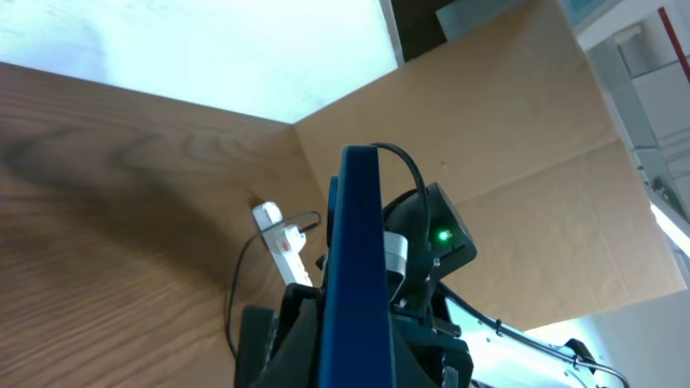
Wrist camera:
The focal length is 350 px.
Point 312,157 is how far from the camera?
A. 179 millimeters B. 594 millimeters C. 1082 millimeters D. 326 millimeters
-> C. 1082 millimeters
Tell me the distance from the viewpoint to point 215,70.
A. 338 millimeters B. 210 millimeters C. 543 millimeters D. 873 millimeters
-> C. 543 millimeters
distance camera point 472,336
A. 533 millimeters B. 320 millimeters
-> B. 320 millimeters
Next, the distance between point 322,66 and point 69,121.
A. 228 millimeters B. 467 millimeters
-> B. 467 millimeters
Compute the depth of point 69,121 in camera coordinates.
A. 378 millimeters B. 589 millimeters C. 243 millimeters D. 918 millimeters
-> A. 378 millimeters
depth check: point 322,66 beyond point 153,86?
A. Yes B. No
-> A. Yes
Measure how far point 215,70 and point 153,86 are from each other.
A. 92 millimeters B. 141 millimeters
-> A. 92 millimeters
